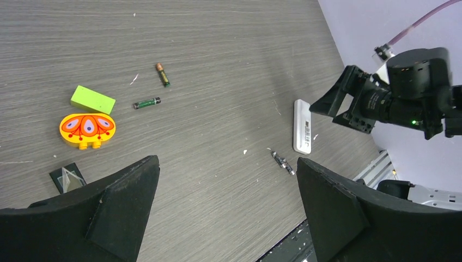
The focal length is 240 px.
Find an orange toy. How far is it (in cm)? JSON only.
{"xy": [87, 129], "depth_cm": 30.4}
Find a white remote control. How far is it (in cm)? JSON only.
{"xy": [302, 113], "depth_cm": 57.8}
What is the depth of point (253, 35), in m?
0.569
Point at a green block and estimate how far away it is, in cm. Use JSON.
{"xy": [89, 100], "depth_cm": 32.0}
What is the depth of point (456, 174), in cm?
66.9
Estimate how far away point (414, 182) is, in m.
0.754
